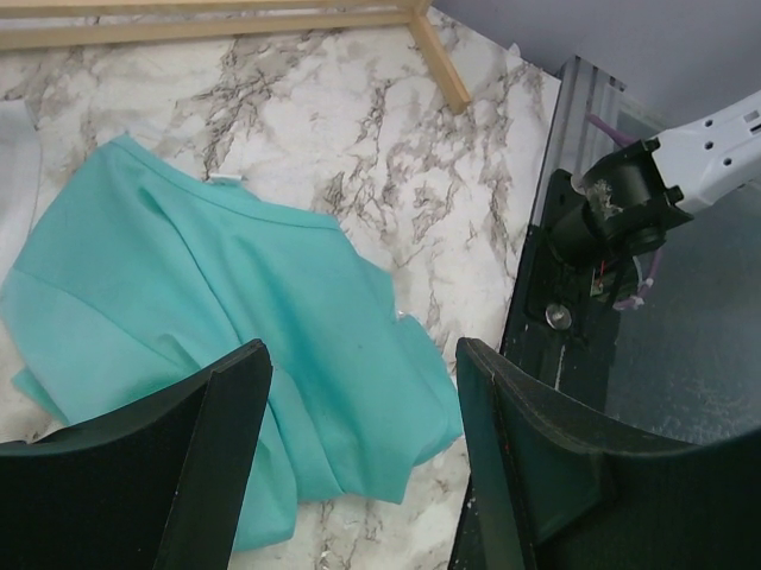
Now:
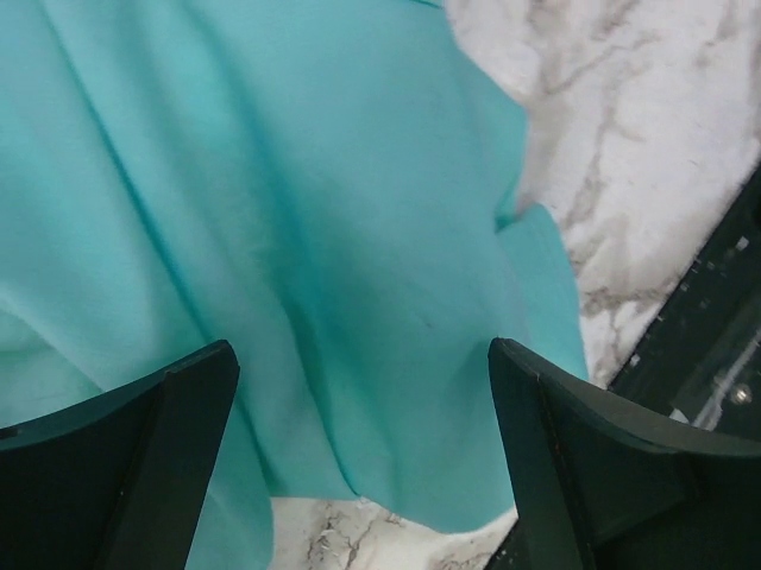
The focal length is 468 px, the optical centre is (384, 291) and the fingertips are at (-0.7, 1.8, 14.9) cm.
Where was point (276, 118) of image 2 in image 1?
[280, 277]
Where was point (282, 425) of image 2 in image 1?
[296, 433]
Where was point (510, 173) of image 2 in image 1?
[390, 302]
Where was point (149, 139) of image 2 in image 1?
[227, 287]
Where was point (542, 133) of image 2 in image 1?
[401, 284]
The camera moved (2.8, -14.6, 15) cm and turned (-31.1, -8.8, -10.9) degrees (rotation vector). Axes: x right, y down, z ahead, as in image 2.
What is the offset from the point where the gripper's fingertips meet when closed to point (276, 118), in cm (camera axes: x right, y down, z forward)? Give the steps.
Same point in image 1: (280, 277)
Lens distortion: small
With the camera's turn undone = (280, 277) rotated by (31.1, 8.8, 10.9) degrees = (375, -23)
Disparity in y = -23 − 118 = -141 px
Pixels from centre = -23 − 291 = -314 px
Depth = (focal length × move down − pixels from centre × move ahead) ÷ disparity = (468 × (-14.6) − (-314) × 15) ÷ (-141) = (-6832.8 − (-4710)) ÷ (-141) = -2122.8 ÷ (-141) = 15.1 cm
Right of the camera = (x − centre x) × depth ÷ focal length = (276 − 384) × 15.1 ÷ 468 = -3.5 cm
Down from the camera = (y − centre y) × depth ÷ focal length = (118 − 291) × 15.1 ÷ 468 = -5.6 cm
Offset = (right, down, depth) − fingertips = (-3.5, -5.6, 15.1) − (-0.7, 1.8, 14.9) = (-2.8, -7.4, 0.2) cm
Between the fingers? no
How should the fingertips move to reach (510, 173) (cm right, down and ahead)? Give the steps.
Same point in image 1: (390, 302)
Lens distortion: small
With the camera's turn undone = (390, 302) rotated by (31.1, 8.8, 10.9) degrees = (495, 32)
Disparity in y = 32 − 173 = -141 px
Pixels from centre = 32 − 291 = -259 px
Depth = (focal length × move down − pixels from centre × move ahead) ÷ disparity = (468 × (-14.6) − (-259) × 15) ÷ (-141) = (-6832.8 − (-3885)) ÷ (-141) = -2947.8 ÷ (-141) = 20.9 cm
Right of the camera = (x − centre x) × depth ÷ focal length = (510 − 384) × 20.9 ÷ 468 = 5.6 cm
Down from the camera = (y − centre y) × depth ÷ focal length = (173 − 291) × 20.9 ÷ 468 = -5.3 cm
Offset = (right, down, depth) − fingertips = (5.6, -5.3, 20.9) − (-0.7, 1.8, 14.9) = (6.3, -7.1, 6.0) cm
Between the fingers? no
